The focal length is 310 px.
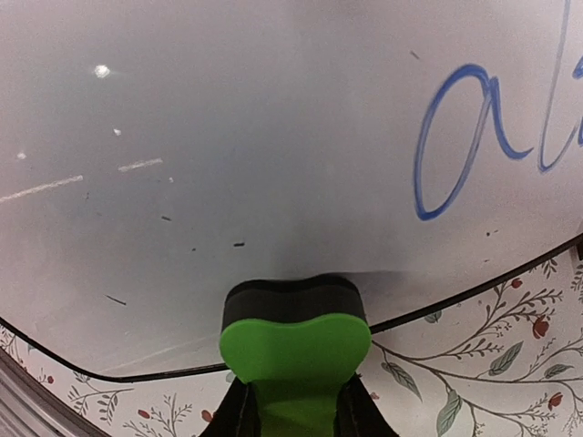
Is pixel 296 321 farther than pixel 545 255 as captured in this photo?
No

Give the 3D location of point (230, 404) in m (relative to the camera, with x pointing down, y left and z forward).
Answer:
(0.052, 0.018, 0.075)

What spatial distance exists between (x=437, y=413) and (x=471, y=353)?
36 mm

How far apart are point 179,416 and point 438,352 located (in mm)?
142

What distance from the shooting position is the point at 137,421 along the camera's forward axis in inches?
5.70

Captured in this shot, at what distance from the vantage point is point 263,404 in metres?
0.081

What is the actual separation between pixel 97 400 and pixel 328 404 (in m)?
0.167

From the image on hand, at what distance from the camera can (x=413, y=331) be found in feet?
0.429

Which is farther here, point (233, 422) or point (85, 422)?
point (85, 422)

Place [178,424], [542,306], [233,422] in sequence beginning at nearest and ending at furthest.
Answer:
[233,422]
[542,306]
[178,424]

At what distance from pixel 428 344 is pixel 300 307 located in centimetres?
9.2

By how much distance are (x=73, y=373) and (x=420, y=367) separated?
0.689 ft

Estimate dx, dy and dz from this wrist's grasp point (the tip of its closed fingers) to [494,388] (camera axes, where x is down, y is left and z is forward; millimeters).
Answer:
(38, -104, 29)

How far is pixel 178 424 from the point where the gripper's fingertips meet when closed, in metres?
0.106

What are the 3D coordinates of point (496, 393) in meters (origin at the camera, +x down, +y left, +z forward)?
(0.094, -0.108, 0.122)

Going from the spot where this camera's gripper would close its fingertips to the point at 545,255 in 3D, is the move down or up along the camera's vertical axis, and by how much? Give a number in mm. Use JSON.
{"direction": "up", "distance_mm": 33}

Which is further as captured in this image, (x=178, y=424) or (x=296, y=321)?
(x=178, y=424)

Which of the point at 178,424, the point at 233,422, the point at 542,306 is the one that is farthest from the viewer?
the point at 178,424

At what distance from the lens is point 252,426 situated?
8.0 cm

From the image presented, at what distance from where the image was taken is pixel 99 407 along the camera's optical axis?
0.149 meters

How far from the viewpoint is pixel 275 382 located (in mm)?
76

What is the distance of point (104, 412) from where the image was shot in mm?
148

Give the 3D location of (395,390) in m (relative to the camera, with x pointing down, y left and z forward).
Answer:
(0.084, -0.050, 0.130)

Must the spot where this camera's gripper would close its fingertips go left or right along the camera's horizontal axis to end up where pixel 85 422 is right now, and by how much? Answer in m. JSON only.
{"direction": "left", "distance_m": 0.147}

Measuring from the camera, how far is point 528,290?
124 mm

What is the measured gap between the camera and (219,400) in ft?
0.458
